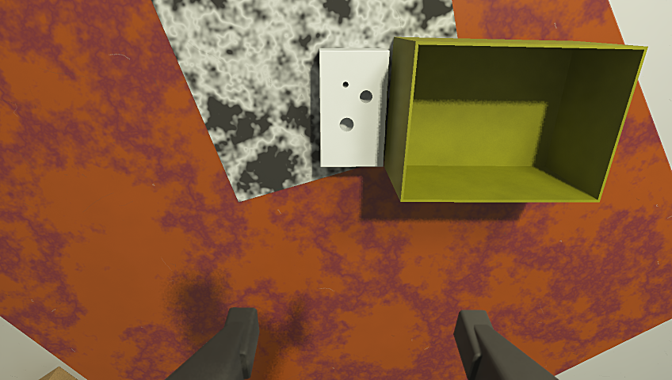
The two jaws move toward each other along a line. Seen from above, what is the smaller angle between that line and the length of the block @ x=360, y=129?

Approximately 89°

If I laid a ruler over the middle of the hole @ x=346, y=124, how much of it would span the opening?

Approximately 12 millimeters

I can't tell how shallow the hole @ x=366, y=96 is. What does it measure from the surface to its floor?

Approximately 16 millimeters

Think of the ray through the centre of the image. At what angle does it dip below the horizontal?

Approximately 67°

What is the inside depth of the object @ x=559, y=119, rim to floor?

Approximately 78 millimeters

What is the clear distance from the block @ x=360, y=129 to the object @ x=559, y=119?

Approximately 6 millimeters

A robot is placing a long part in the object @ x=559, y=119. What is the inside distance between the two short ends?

Approximately 153 millimeters

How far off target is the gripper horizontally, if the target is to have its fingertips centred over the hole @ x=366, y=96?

Approximately 47 millimeters

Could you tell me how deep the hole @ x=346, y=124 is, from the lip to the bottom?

Approximately 13 millimeters

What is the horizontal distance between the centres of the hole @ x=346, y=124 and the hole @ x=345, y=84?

Approximately 32 millimeters

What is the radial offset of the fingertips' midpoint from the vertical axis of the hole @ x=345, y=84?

Approximately 50 millimeters

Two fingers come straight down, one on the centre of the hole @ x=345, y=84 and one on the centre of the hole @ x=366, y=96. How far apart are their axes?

Approximately 19 millimeters

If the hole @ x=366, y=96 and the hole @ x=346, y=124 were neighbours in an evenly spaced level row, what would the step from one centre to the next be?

Approximately 27 millimeters

